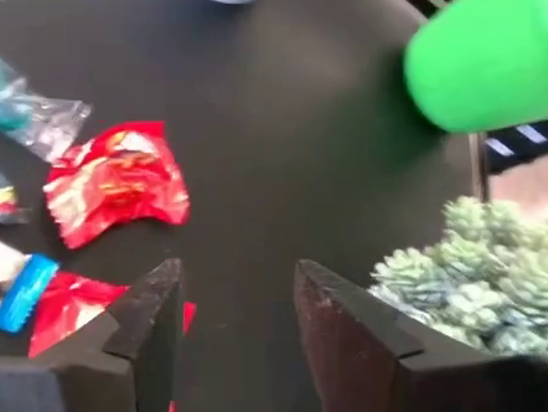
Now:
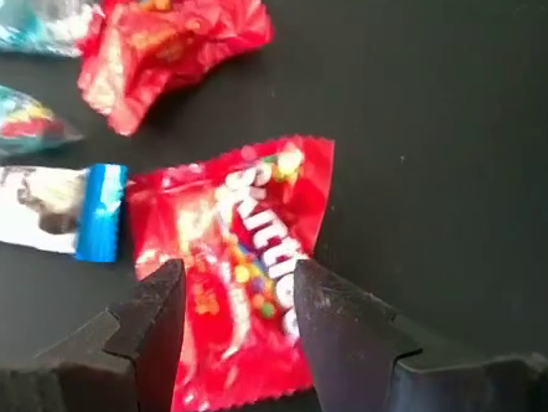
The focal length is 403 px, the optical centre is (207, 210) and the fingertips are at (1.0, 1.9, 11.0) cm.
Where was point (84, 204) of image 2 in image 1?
[16, 281]
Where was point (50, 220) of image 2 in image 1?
out of view
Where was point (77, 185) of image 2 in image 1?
[17, 266]
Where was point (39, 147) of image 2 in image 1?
out of view
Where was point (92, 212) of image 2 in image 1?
[18, 290]
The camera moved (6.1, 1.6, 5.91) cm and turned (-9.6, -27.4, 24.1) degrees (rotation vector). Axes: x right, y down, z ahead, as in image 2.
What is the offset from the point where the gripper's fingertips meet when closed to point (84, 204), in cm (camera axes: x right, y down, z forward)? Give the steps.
In image 1: (16, 281)
Lens distortion: small
With the camera's turn undone = (16, 281) rotated by (9.6, 27.4, -24.1) degrees = (245, 236)
Shift in x = 245 - 84 = 161 px
Pixels from centre = 245 - 207 = 38 px
Depth = (focal length × move right - pixels from centre × move ahead) / shift = (403 × 6.1 - 38 × 5.91) / 161 = (2458.3 - 224.58) / 161 = 2233.72 / 161 = 13.9 cm
Right of the camera = (x - centre x) × depth / focal length = (84 - 207) × 13.9 / 403 = -4.2 cm
Down from the camera = (y - centre y) × depth / focal length = (204 - 210) × 13.9 / 403 = -0.2 cm
Offset = (right, down, depth) - fingertips = (-4.2, -0.2, 13.9) - (1.0, 1.9, 11.0) = (-5.2, -2.1, 2.9) cm
Between the fingers? no
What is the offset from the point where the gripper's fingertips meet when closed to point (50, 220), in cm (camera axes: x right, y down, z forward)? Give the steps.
In image 1: out of view, so can't triangulate
Depth by eye ≈ 13.7 cm
Right of the camera = (x - centre x) × depth / focal length = (50 - 207) × 13.7 / 403 = -5.3 cm
Down from the camera = (y - centre y) × depth / focal length = (220 - 210) × 13.7 / 403 = 0.3 cm
Offset = (right, down, depth) - fingertips = (-5.3, 0.3, 13.7) - (1.0, 1.9, 11.0) = (-6.3, -1.6, 2.7) cm
Between the fingers? no
